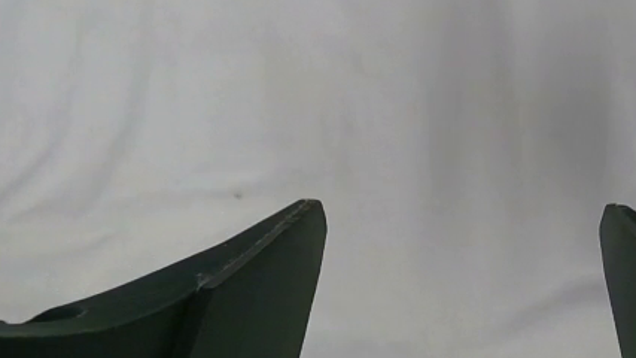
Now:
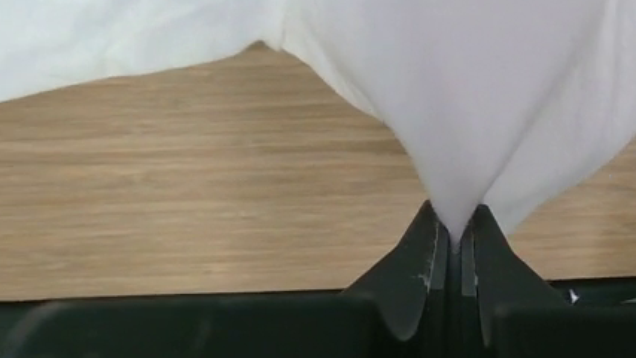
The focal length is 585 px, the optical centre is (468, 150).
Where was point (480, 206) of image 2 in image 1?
moved
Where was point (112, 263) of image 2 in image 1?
out of view
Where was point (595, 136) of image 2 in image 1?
out of view
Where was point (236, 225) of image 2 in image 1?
out of view
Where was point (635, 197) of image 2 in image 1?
out of view
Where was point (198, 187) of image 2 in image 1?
out of view
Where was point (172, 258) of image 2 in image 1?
out of view
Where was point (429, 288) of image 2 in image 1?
on the gripper
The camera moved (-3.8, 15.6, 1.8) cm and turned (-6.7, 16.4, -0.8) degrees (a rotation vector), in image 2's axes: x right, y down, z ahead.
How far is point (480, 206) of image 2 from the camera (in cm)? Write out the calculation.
Match in image 1: it moved, so can't triangulate
Depth by eye ~ 14.2 cm
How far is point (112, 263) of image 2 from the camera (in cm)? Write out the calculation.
Match in image 1: out of view, so can't triangulate
Depth by eye ~ 25.7 cm
